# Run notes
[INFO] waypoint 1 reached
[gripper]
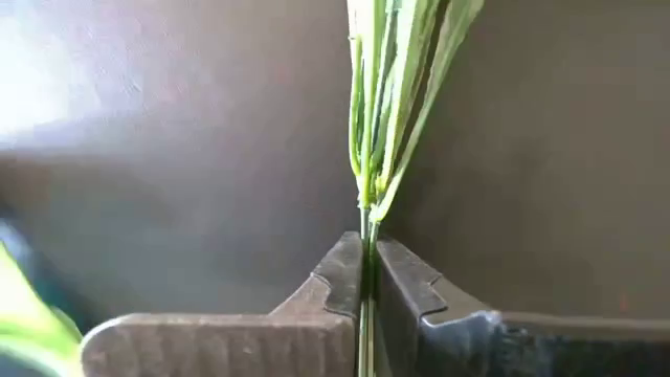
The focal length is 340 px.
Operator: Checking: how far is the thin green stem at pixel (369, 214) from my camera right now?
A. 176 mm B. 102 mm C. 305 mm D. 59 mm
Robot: B
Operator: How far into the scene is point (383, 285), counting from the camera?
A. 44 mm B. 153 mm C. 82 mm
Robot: C
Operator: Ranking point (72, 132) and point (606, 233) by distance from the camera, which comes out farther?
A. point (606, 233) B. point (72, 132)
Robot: B
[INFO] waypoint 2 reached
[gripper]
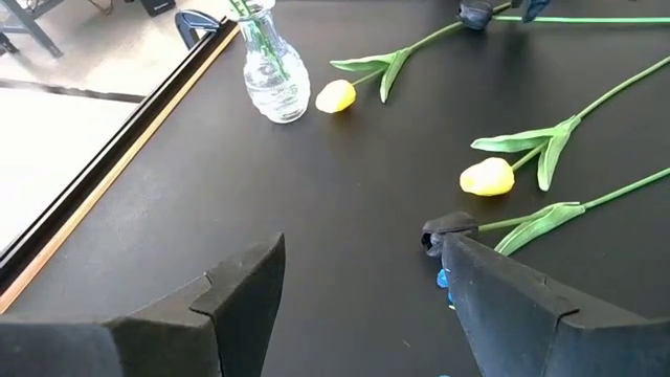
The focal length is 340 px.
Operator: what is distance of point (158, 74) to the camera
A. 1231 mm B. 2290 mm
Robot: B
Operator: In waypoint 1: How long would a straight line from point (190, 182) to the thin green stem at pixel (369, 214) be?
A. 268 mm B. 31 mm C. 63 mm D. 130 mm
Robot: C
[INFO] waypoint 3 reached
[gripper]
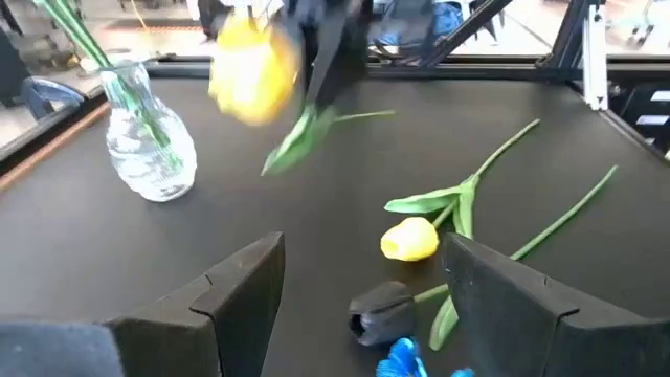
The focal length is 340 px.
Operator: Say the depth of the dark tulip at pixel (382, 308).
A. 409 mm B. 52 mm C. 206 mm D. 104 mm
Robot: C
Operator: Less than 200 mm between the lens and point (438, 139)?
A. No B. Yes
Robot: A
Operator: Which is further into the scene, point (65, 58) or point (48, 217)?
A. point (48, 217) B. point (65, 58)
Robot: B
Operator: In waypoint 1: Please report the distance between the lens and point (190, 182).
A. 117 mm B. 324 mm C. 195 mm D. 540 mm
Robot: A
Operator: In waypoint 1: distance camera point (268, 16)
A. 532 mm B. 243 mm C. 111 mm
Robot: C
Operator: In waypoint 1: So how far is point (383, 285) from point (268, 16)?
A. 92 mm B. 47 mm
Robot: A
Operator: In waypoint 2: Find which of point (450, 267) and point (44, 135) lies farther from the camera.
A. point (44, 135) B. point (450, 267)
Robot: A
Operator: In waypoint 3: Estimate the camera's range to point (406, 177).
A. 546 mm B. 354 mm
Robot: B
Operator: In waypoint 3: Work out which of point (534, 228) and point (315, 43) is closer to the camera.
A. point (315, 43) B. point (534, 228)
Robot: A
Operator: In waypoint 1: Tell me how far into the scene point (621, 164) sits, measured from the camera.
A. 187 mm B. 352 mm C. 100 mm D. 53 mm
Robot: C
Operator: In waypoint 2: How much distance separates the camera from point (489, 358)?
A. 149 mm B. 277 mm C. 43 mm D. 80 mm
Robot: D
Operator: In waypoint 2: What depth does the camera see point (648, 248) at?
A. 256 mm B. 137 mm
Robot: A
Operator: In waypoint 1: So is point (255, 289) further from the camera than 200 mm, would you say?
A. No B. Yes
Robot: A
